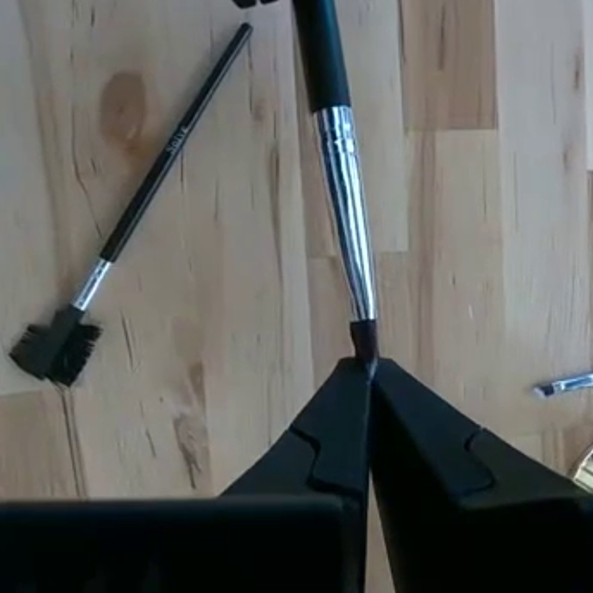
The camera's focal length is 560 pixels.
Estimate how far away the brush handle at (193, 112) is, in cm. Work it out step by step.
Real span ≈ 10.5 cm
Opposite edges: (105, 260), (247, 24)
Apparent span = sqrt((247 - 105)^2 + (260 - 24)^2) = 275 px
Distance = focal length * real span / apparent span = 560 * 10.5 / 275 = 21.4 cm
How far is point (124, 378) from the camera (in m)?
0.215
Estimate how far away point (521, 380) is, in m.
0.254
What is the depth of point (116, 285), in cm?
21.2
